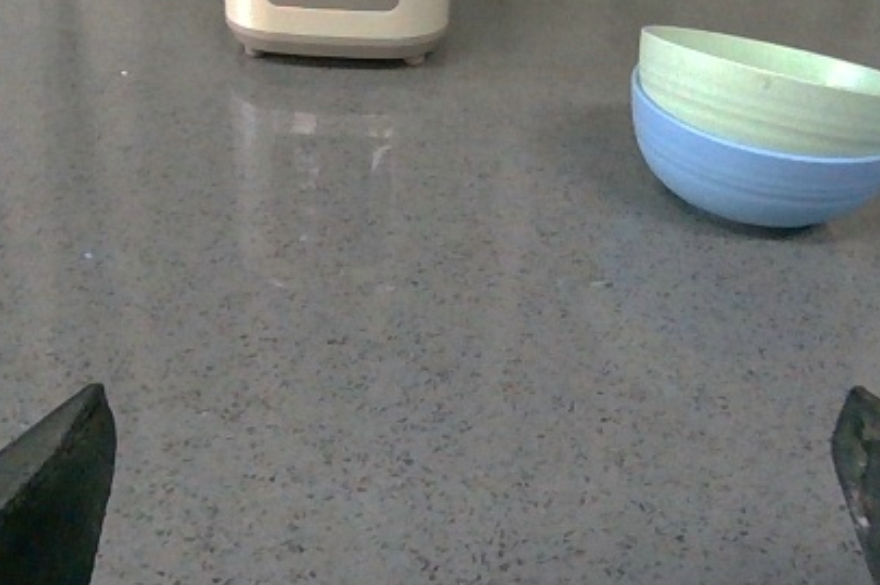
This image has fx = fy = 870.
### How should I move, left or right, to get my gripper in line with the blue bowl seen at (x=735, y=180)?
Right.

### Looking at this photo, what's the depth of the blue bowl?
15.0 inches.

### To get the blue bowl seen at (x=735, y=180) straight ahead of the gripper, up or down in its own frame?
Down.

